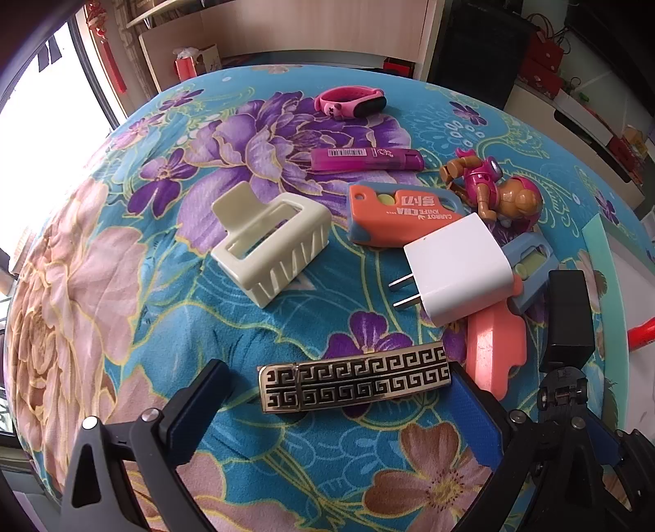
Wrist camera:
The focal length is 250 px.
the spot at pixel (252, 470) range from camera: 9 centimeters.
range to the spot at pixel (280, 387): 9 centimeters.
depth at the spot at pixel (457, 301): 10 centimeters.
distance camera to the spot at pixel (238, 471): 9 centimeters.
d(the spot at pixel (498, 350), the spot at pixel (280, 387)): 10 centimeters.
